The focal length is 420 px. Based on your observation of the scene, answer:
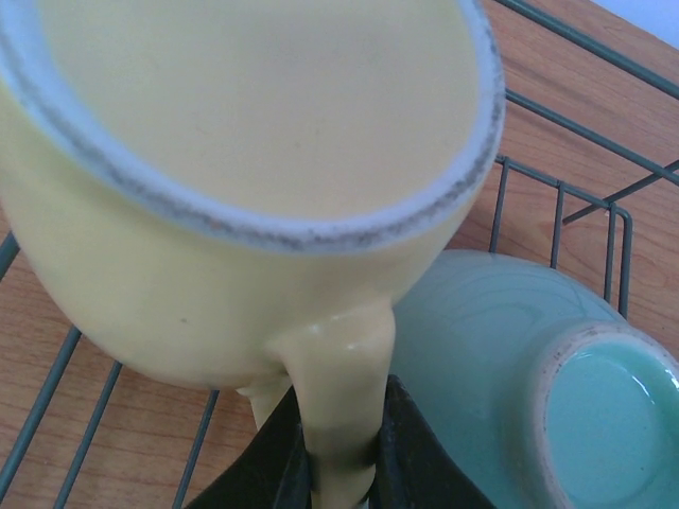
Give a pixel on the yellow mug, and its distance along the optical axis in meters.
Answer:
[244, 159], 0.059 meters

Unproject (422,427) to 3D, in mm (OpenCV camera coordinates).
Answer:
(14, 29, 67)

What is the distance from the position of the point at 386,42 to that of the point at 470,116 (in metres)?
0.020

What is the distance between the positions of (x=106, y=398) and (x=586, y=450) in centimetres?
14.0

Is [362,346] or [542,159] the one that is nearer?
[362,346]

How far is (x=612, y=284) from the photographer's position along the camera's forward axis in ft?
0.707

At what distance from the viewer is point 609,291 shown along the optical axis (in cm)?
20.8

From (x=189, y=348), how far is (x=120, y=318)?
0.013m

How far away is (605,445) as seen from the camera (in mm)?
99

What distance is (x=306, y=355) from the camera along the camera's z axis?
69 millimetres

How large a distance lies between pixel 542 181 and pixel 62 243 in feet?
0.715

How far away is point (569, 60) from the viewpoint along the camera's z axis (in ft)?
0.851

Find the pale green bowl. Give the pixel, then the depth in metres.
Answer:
(509, 361), 0.105 metres

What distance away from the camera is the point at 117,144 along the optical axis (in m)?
0.055

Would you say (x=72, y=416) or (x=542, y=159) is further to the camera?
(x=542, y=159)

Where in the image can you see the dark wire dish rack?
(557, 223)

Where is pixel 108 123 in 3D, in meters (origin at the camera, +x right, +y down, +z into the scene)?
(-0.031, -0.017, 0.056)

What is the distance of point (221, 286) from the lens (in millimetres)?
62

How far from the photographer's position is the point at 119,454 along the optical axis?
0.132 metres
